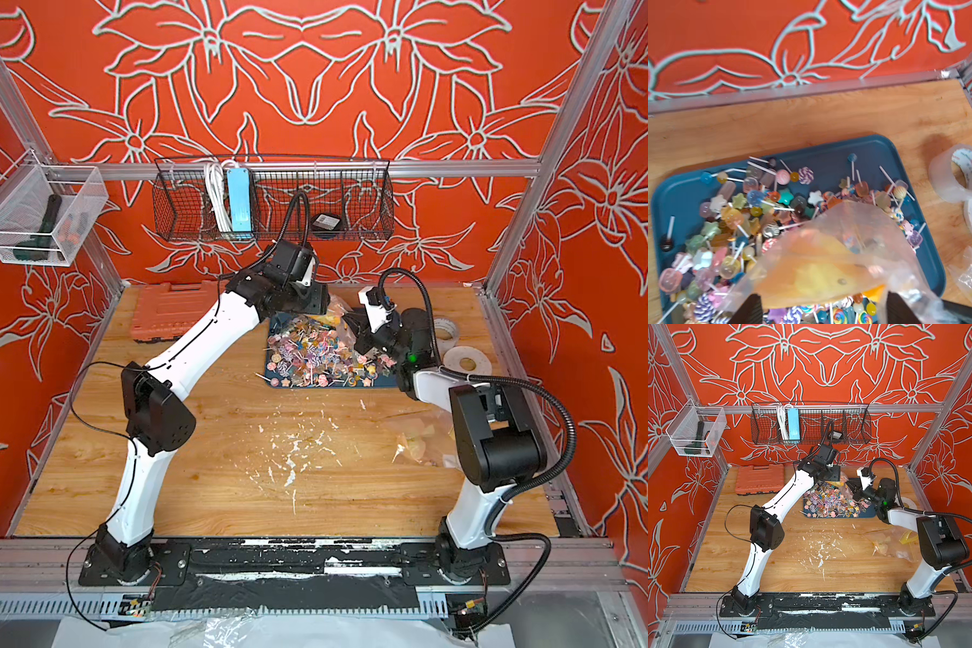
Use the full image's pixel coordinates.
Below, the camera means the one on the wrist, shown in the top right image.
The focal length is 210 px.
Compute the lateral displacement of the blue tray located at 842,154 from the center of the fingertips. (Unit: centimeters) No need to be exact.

4 cm to the right, roughly.

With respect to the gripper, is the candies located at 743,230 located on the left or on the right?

The answer is left.

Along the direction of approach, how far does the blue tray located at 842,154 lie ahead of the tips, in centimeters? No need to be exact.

Something like 29 cm.

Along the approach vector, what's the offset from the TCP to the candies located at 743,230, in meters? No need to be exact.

Something like 0.16 m.

